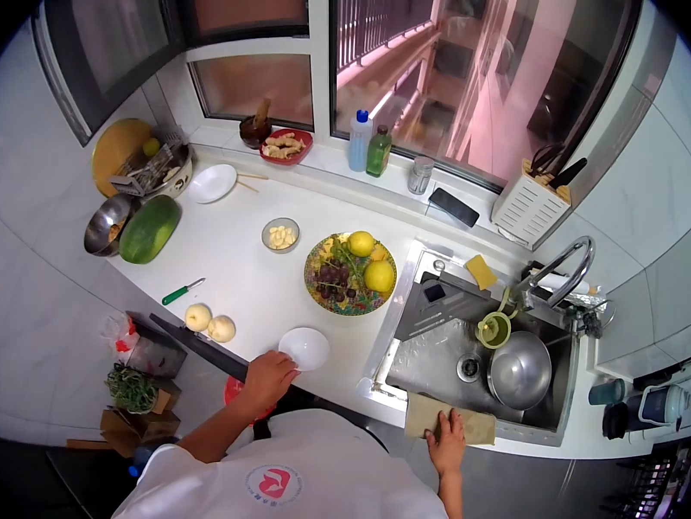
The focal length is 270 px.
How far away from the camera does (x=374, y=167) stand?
801 mm

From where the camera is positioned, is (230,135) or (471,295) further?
(230,135)

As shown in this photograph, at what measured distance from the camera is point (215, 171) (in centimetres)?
93.8

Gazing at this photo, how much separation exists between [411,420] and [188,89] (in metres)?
1.537

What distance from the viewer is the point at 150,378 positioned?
43.90 inches

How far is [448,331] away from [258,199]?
85.2cm

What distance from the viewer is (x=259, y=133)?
2.813ft

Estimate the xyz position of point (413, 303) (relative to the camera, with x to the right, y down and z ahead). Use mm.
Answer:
(193, 124, 734)

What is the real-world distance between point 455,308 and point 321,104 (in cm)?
76.9

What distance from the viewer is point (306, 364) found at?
58.8 centimetres

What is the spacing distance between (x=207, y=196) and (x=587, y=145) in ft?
4.125

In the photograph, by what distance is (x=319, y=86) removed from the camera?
0.704 meters

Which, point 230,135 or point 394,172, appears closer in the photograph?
point 394,172

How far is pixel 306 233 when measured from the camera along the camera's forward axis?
31.61 inches

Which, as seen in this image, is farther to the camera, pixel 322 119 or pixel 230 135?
pixel 230 135

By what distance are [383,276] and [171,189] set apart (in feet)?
2.930

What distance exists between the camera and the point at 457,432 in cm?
49.9

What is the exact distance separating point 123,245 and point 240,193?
1.619ft

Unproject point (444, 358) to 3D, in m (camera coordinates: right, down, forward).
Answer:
(0.358, 0.352, 0.861)

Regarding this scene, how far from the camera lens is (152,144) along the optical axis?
895 mm

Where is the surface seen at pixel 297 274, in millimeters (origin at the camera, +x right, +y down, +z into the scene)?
(-135, 42, 733)
